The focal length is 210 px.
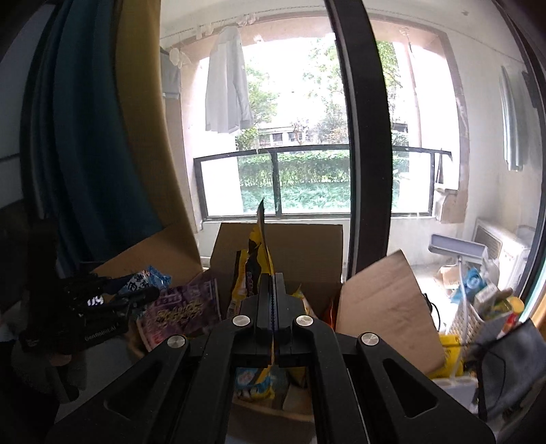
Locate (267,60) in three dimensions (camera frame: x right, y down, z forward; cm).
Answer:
(-2.6, -137.9, 139.4)

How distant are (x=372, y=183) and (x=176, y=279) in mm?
390

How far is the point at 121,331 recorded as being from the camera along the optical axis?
0.137 meters

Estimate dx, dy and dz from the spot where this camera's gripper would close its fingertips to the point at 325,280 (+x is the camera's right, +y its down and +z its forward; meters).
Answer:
(0.093, 0.061, 0.214)

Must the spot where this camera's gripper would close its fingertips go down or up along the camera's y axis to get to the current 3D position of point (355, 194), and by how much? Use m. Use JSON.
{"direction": "up", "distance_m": 0.091}

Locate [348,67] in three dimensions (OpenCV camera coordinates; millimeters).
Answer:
(142, -281, 284)

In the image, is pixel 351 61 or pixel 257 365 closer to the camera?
pixel 257 365

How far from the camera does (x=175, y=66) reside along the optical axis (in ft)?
3.624

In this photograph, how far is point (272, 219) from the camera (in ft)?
6.348

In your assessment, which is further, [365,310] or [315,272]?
[315,272]

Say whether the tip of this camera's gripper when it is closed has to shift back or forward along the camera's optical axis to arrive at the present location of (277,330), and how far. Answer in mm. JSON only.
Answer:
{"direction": "back", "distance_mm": 52}

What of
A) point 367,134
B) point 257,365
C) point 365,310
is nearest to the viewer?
point 257,365

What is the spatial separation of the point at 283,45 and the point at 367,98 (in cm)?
164.1

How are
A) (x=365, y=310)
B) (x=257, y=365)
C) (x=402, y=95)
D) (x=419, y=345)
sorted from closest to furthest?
(x=257, y=365), (x=419, y=345), (x=365, y=310), (x=402, y=95)

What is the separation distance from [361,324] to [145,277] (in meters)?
0.270

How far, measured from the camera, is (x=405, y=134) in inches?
58.60

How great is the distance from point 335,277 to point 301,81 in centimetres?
168.1

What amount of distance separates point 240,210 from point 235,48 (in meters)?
1.416

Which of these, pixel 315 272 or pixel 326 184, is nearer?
pixel 315 272

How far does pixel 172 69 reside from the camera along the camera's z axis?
1091mm

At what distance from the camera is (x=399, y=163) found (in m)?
1.569

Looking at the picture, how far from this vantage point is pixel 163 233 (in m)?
0.361

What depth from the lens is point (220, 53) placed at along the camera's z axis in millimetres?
945

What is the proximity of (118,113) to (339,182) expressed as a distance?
5.589ft

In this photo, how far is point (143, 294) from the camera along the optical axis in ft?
0.646

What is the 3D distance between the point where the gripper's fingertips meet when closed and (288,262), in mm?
253

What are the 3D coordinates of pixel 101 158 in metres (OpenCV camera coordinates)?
(-0.323, -0.123, 0.292)
